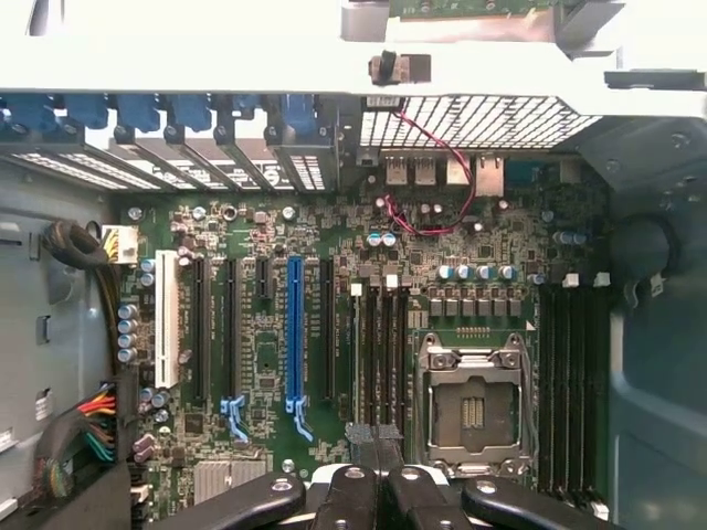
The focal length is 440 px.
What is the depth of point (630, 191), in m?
0.234
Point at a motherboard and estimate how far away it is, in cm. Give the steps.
Location: (291, 319)
Edge pixels: (119, 357), (542, 322)
Apparent span = √((542 − 119)² + (357 − 322)²) = 424 px
Actual span ≈ 27.4 cm
Depth = focal length × actual span ÷ apparent span = 440 × 27.4 ÷ 424 = 28.4 cm
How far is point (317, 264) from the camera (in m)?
0.284
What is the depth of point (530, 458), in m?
0.283
